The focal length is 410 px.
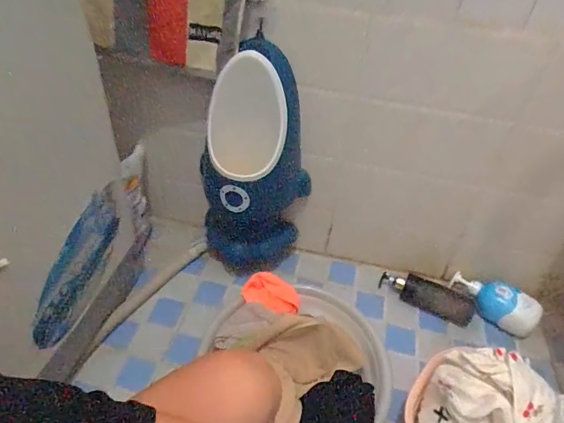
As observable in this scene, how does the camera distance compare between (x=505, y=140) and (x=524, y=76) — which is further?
(x=505, y=140)

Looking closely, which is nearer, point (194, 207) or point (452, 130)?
point (452, 130)

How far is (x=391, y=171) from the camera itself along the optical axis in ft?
3.12

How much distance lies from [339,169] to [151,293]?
1.863 ft

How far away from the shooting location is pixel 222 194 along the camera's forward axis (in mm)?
861

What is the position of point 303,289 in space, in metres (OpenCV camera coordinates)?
(0.045, 0.165, 0.871)

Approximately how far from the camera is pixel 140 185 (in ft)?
3.62

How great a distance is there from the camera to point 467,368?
2.235 feet

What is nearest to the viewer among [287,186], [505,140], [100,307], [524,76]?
[524,76]

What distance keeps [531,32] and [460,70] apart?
0.404 ft

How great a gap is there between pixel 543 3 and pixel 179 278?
95.1cm

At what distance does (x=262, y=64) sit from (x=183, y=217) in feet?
1.70

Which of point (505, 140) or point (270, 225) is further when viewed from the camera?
point (270, 225)

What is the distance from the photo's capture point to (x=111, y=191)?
0.80 m

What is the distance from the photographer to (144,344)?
0.91 metres

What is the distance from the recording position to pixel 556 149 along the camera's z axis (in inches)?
32.06

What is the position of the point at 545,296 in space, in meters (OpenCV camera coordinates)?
(0.652, 0.212, 1.011)

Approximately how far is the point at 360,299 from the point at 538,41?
0.66 meters

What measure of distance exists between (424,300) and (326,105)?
0.54 m

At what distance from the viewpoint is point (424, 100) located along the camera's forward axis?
0.81 m

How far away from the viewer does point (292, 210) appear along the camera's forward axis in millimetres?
1072

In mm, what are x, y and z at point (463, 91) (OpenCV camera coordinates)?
(349, -230, 783)

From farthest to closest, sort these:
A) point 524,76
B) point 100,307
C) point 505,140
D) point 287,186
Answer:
point 287,186
point 100,307
point 505,140
point 524,76
